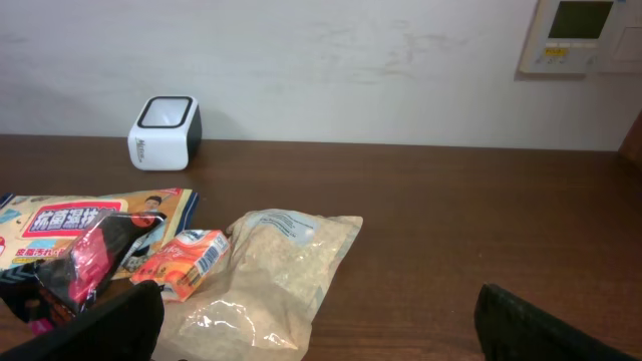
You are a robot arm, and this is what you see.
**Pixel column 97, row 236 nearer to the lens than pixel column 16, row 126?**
Yep

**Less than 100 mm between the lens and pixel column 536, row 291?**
Nope

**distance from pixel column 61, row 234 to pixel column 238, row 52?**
About 376 mm.

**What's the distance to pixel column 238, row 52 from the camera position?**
About 554 mm from the camera.

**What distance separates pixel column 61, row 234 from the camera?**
Around 325 mm.

